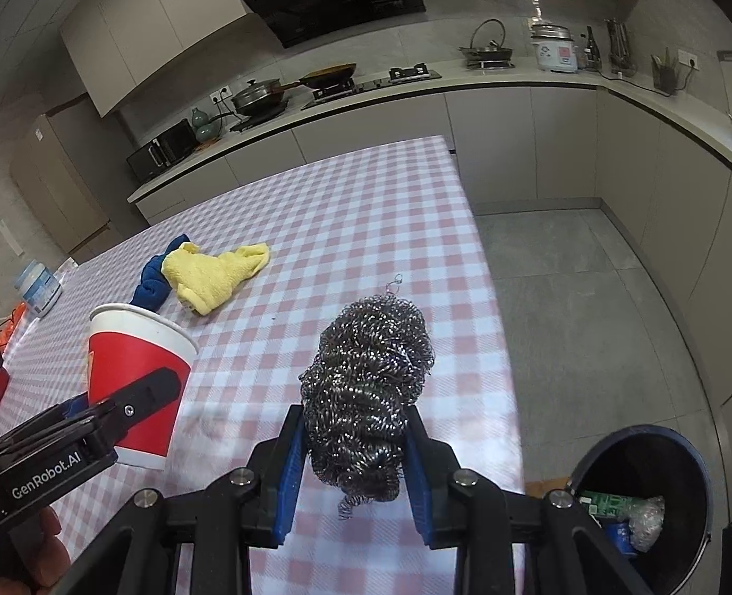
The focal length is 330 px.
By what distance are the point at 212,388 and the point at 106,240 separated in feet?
8.036

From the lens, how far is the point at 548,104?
122.7 centimetres

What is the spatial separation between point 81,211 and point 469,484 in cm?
268.2

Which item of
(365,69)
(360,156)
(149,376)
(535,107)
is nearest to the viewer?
(149,376)

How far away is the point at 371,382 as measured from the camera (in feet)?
0.348

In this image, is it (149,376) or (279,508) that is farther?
(149,376)

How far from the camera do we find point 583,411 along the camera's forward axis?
2.926 feet

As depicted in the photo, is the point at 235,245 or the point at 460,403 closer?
the point at 460,403

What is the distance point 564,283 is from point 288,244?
1.366 meters

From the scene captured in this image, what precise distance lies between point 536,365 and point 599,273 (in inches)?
25.55

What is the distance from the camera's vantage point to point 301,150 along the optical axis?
158.8 cm

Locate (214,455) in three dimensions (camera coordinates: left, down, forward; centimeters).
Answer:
(10.6, 10.9, 19.2)

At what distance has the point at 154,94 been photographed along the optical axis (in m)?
1.744

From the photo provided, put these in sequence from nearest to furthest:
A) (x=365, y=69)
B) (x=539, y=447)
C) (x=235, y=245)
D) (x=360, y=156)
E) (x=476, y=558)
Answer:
(x=476, y=558)
(x=235, y=245)
(x=360, y=156)
(x=539, y=447)
(x=365, y=69)

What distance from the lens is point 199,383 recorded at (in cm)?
24.6

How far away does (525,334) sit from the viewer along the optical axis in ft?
3.883

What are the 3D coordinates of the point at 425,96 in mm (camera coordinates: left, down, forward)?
(-290, -960, 1326)

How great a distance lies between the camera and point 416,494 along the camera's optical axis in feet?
0.248

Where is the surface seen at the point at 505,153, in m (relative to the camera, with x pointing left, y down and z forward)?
(-0.733, -0.768, 1.482)

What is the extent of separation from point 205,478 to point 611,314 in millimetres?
1494

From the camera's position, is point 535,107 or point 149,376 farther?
point 535,107

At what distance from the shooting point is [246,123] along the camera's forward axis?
1.677 m

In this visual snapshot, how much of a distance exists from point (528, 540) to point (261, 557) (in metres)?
0.155
